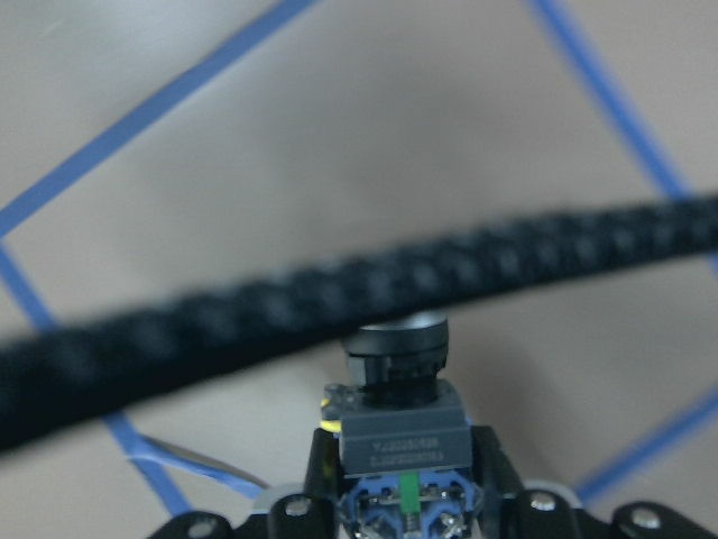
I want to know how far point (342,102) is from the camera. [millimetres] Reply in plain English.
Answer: Relative to the camera, point (342,102) sits at a depth of 217 millimetres.
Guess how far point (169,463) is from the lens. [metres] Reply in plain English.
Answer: In camera coordinates, point (169,463) has a depth of 0.223 metres.
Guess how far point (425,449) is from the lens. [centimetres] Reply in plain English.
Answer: Measured from the camera, point (425,449) is 13.7 centimetres away.
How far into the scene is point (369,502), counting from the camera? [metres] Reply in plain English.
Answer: Point (369,502) lies at roughly 0.140 metres from the camera.
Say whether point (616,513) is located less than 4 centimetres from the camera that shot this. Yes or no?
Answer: no
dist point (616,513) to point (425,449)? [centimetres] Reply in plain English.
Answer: Going straight from point (616,513) to point (425,449) covers 4.7 centimetres.
